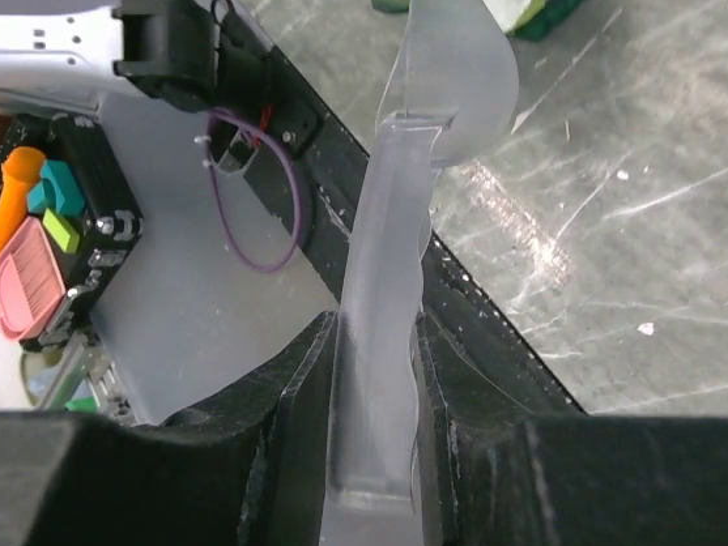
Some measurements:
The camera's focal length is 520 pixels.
- lens-to-spot at pixel (664,29) distance (millimetres): 324
- lens-to-spot at pixel (324,305) distance (millimetres): 508
- lens-to-spot at pixel (207,379) distance (millimetres): 624
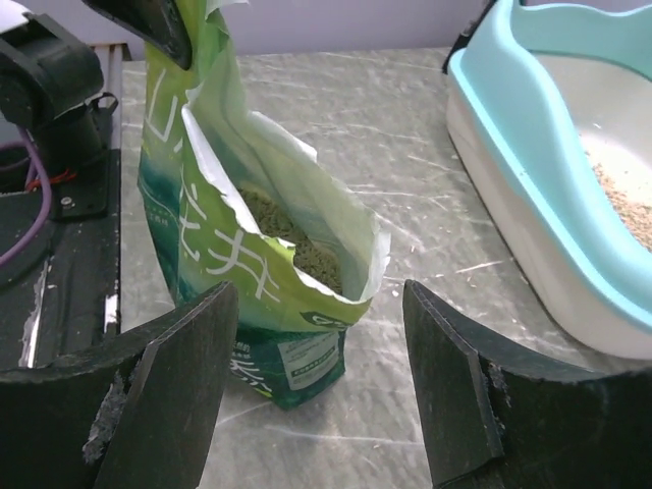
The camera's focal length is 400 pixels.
- lens-to-spot at pixel (61,352) distance (millimetres): 328
- lens-to-spot at pixel (600,204) distance (millimetres): 336
- lens-to-spot at pixel (571,136) distance (millimetres): 363
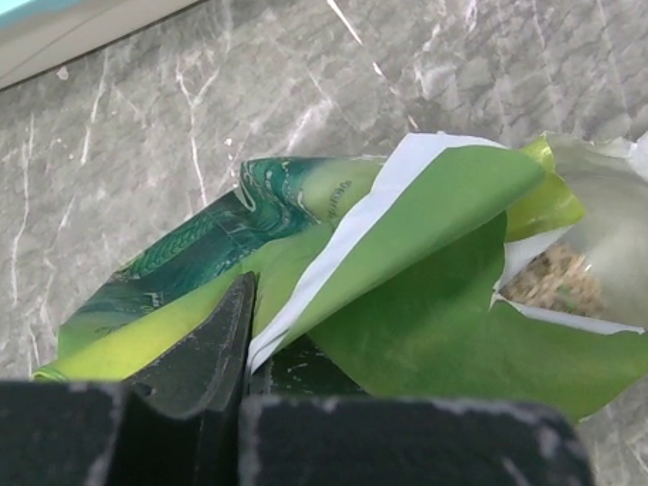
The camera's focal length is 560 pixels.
- lens-to-spot at pixel (104,425) distance (millimetres): 33
- lens-to-spot at pixel (102,404) distance (millimetres): 33
- lens-to-spot at pixel (64,285) distance (millimetres): 350
